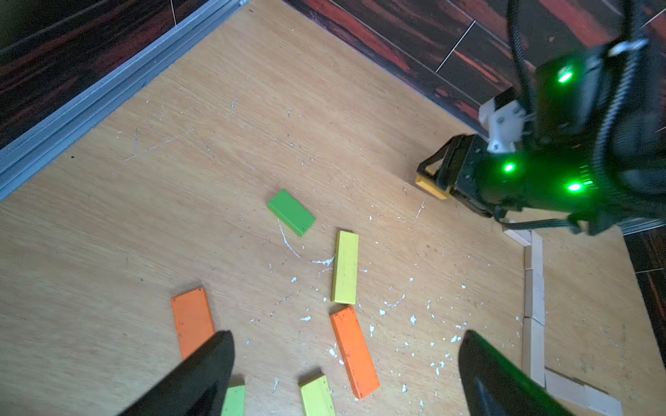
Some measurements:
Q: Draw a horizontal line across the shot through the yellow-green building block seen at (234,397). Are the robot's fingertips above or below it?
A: Above.
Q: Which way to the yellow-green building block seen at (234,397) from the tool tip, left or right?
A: left
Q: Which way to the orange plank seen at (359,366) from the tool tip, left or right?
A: right
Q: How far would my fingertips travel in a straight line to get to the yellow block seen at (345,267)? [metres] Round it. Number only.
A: 0.21
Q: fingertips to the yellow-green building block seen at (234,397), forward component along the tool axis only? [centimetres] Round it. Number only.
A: 6
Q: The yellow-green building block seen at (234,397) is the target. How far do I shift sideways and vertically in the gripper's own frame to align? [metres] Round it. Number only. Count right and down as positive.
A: [-0.10, 0.16]
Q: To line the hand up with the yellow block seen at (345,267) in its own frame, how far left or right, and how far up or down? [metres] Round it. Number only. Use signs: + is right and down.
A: [0.01, 0.11]
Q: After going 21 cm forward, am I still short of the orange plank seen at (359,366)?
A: No.
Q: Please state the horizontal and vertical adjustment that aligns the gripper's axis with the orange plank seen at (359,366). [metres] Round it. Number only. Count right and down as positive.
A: [0.02, 0.18]
